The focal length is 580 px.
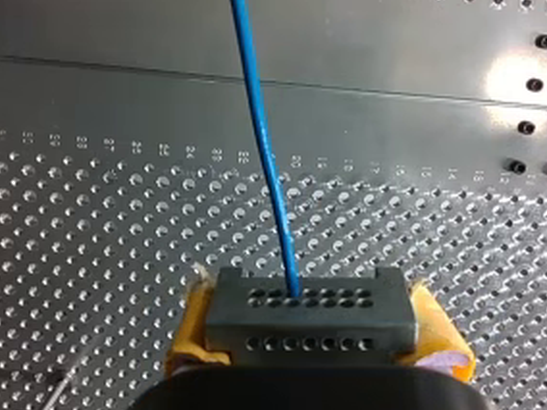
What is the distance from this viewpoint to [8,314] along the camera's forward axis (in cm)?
48.5

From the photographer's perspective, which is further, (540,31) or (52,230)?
(52,230)

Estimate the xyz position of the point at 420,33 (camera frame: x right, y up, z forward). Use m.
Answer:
(0.104, 0.120, 0.410)

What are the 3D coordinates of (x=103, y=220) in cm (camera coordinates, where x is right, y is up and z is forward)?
(-13.2, -1.2, 45.7)

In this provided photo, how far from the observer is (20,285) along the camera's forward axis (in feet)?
1.561

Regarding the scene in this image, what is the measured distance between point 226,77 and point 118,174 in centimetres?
11.0

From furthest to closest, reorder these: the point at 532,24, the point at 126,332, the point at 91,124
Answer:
the point at 126,332
the point at 91,124
the point at 532,24

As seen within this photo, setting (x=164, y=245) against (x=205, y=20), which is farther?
(x=164, y=245)

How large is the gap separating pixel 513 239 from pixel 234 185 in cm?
22.3

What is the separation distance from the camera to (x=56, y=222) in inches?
18.13

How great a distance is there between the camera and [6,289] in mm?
479

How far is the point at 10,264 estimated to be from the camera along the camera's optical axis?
0.474 m

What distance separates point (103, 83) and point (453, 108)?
0.255m

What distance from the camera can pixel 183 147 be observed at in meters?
0.439

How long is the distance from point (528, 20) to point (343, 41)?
129 millimetres

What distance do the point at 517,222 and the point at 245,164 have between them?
216 mm

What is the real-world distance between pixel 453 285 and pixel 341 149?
0.146m

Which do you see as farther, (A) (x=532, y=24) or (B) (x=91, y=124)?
(B) (x=91, y=124)

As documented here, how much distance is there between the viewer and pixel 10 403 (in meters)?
0.507

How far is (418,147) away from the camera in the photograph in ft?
1.416

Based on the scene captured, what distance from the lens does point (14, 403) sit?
0.507 meters

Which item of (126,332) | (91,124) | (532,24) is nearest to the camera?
(532,24)

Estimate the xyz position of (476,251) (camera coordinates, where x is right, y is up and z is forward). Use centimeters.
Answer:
(16.1, -3.7, 45.2)
